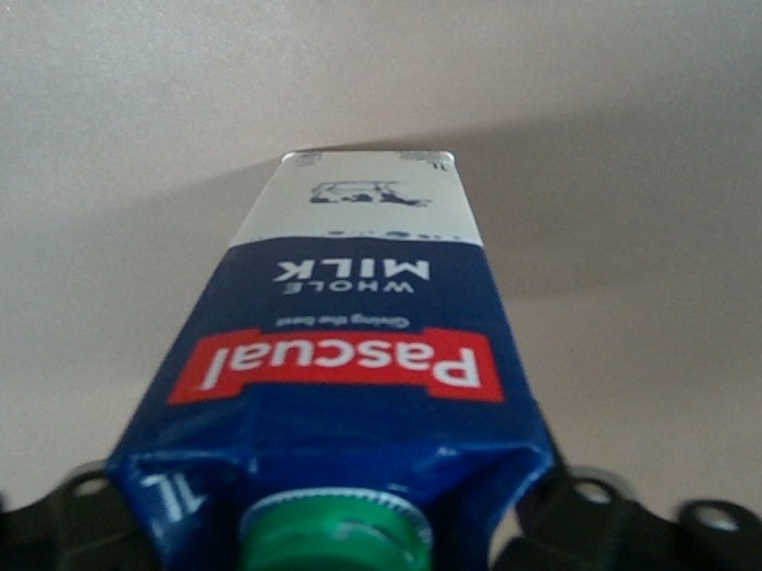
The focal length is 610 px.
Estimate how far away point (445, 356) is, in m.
0.113
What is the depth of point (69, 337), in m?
0.295
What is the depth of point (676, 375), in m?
0.300
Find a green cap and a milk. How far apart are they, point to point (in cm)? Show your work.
Green cap: at (337, 537), depth ~ 9.1 cm
Milk: at (346, 362), depth ~ 11.0 cm
Gap in the image plane ~ 2.1 cm
Depth gap = 11.0 - 9.1 = 1.9 cm
Distance = sqrt(gap in the image plane**2 + depth gap**2) = sqrt(2.1**2 + 1.9**2) = 2.8 cm
